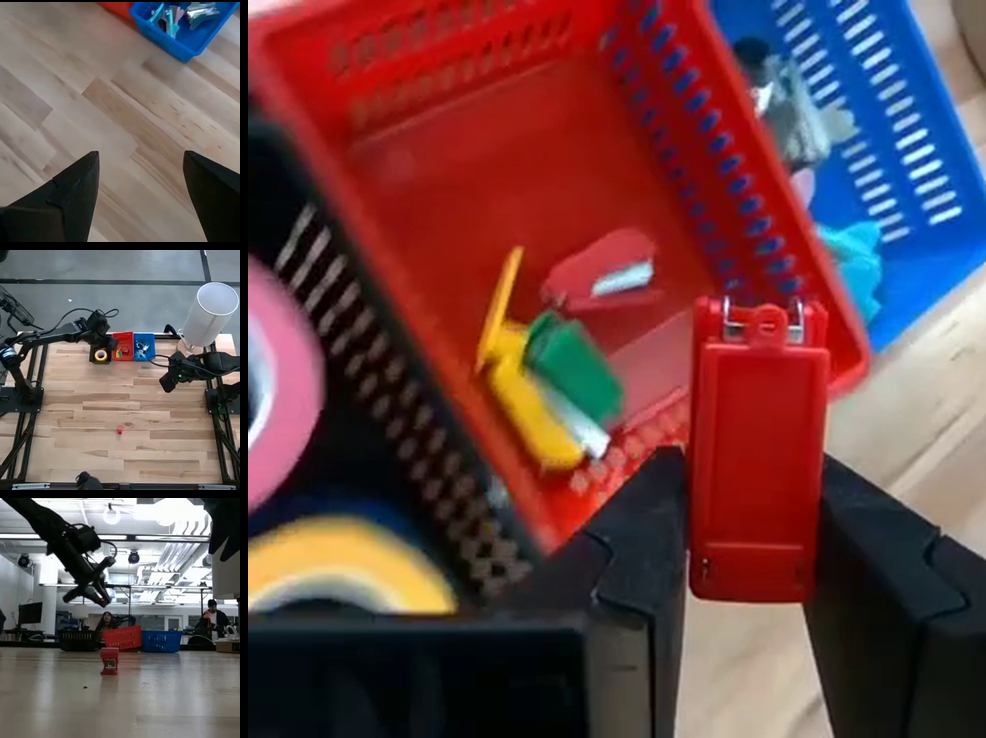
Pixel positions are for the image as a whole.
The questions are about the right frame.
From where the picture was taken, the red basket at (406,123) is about 21 cm away.
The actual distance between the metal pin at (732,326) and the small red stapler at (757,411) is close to 1 cm.
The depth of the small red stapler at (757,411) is 9 cm.
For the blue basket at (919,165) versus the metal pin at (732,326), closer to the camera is the metal pin.
